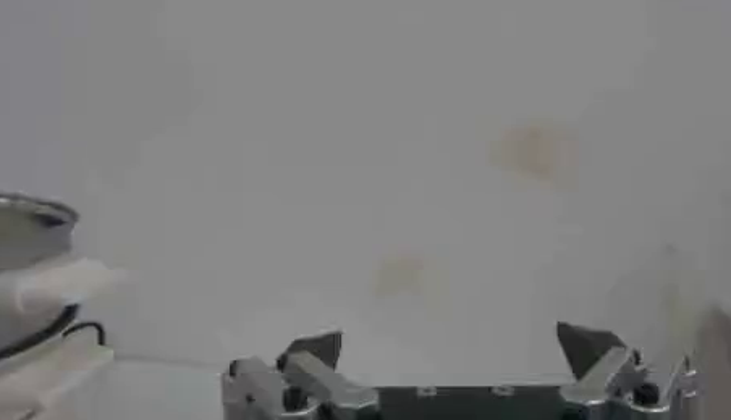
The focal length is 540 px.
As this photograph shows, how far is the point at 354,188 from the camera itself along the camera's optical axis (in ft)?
2.109

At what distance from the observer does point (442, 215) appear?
0.640 m

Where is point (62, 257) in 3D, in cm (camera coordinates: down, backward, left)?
(3.2, -38.5, 20.3)

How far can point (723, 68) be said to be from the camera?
1.977 ft

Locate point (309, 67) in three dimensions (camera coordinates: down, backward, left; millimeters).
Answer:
(-165, -631, 62)

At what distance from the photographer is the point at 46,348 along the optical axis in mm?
369

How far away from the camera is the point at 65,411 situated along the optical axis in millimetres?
436

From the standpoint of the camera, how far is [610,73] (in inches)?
24.03

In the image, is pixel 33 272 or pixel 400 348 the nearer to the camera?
pixel 33 272

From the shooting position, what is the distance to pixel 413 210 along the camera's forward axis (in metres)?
0.642

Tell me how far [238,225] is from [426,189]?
0.227 m

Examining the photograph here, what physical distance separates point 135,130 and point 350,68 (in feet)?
0.853

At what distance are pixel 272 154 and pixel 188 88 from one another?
4.77 inches

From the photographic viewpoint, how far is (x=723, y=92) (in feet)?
1.987

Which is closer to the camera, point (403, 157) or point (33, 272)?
point (33, 272)

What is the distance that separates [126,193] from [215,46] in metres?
0.207

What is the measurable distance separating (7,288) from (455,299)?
45.5 cm

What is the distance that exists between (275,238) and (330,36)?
0.244 meters

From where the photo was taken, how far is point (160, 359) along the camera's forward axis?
0.685 metres

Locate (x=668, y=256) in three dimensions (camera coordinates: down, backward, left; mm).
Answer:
(58, -633, -382)

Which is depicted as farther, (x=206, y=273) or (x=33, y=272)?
(x=206, y=273)
